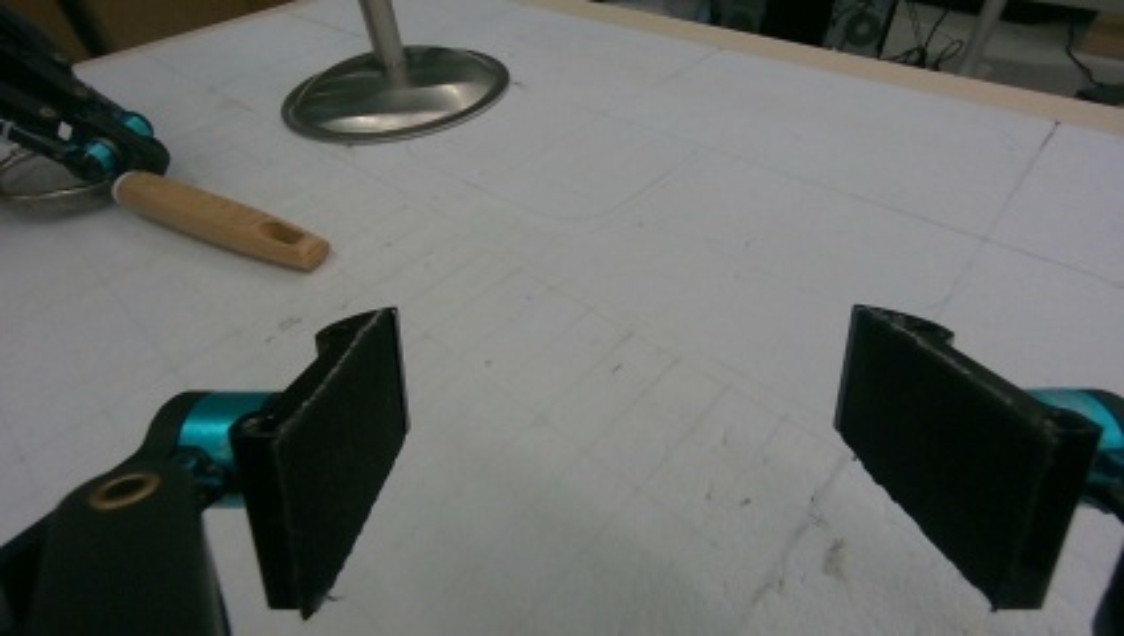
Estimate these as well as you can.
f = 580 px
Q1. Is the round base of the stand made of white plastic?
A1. No, it's shiny, silver-coloured metal.

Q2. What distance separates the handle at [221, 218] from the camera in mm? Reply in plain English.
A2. Estimated at 253 mm.

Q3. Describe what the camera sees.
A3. Two black gripper fingers with teal parts reach in from the sides over a white surface marked with faint lines and smudges. Toward the back are a metal stand with a round base and, at the left, a wooden handle beside another black and teal mechanism. Beyond the table's edge, there are cables and dark equipment in the background.

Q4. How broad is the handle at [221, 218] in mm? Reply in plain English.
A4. I'd put it at 22 mm.

